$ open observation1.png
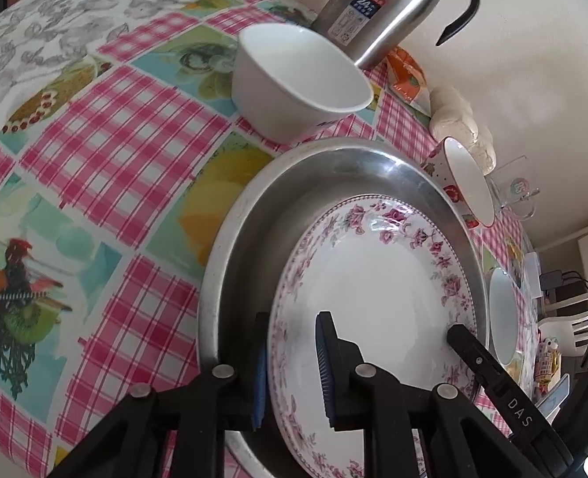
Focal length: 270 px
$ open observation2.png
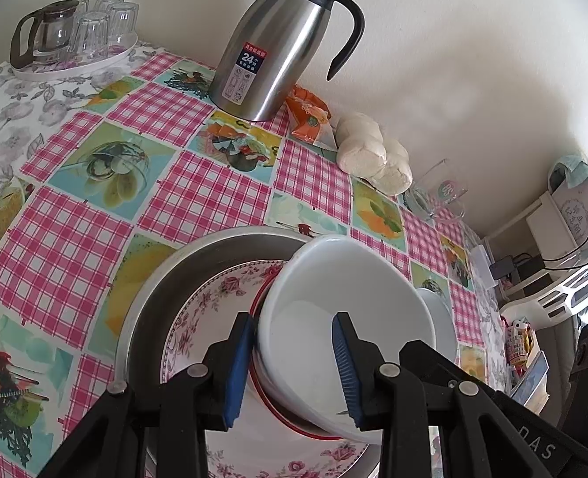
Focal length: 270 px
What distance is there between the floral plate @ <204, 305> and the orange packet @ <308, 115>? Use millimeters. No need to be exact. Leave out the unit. 348
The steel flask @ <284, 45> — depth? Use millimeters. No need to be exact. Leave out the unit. 300
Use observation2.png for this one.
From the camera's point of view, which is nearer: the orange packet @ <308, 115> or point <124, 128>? point <124, 128>
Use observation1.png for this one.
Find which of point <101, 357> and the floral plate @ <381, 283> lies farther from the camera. floral plate @ <381, 283>
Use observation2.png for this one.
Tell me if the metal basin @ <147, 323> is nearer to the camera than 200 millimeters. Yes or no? yes
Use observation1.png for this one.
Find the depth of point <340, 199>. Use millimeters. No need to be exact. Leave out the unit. 158
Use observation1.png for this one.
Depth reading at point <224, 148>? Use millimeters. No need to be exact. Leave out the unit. 189
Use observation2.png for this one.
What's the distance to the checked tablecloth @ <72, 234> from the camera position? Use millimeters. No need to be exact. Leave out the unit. 184
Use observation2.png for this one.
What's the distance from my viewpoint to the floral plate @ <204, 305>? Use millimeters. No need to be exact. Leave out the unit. 173
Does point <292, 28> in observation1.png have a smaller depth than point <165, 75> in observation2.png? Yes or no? yes
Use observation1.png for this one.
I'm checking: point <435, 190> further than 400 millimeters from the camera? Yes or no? no
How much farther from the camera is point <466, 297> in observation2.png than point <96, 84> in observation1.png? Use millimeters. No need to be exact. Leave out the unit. 317
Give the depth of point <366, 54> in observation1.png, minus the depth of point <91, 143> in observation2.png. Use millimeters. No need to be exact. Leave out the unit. 89
